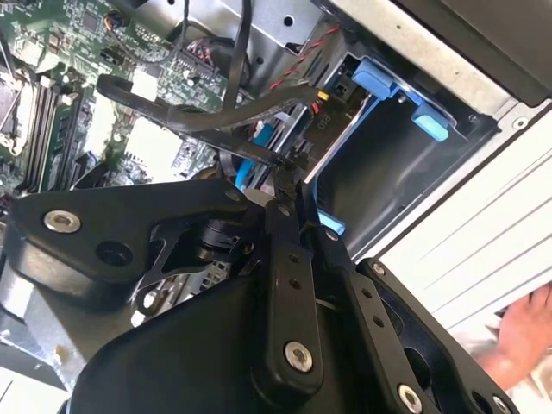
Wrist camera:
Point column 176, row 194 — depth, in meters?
Point column 176, row 194 sits about 0.096 m away.
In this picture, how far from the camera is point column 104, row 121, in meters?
0.318 m from the camera.
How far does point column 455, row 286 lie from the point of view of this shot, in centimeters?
Point column 455, row 286 sits about 41.1 cm away.
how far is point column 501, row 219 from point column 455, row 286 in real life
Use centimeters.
Straight line: 10.5 cm.
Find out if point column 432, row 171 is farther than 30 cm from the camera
No.
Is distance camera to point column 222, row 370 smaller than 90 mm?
Yes.
